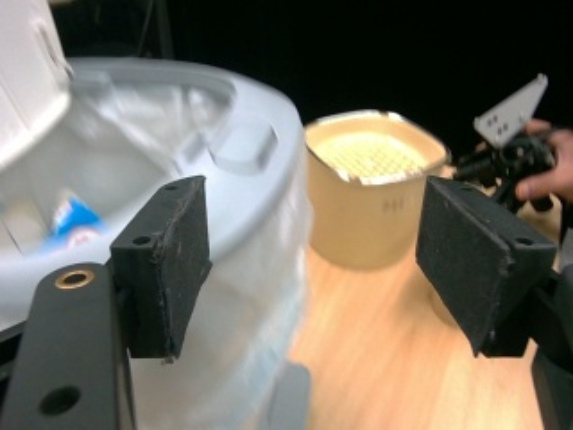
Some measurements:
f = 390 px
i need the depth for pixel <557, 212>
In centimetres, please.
About 53.3cm.
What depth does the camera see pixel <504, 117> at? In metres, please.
About 0.442m.
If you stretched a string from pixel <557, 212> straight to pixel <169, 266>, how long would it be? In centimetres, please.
About 60.6cm.
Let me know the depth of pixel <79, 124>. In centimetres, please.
About 26.3cm.
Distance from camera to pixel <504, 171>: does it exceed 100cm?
Nope.
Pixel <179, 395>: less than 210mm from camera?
Yep.
